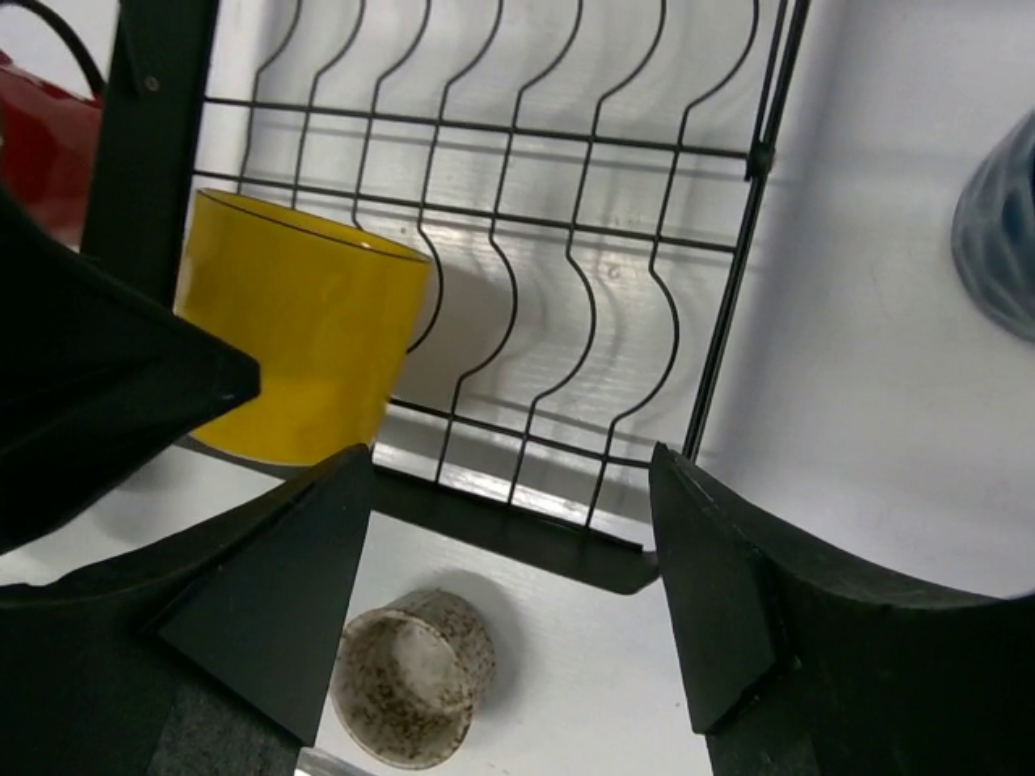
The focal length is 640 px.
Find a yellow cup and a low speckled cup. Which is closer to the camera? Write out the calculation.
Yellow cup: at (317, 298), depth ≈ 20.9 cm
Low speckled cup: at (414, 670), depth ≈ 31.4 cm
Comparison: 20.9 < 31.4
Closer: yellow cup
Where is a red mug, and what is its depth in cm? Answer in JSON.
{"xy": [49, 125], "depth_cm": 30.6}
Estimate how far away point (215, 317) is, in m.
0.209
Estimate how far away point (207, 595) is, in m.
0.075
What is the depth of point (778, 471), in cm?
26.3
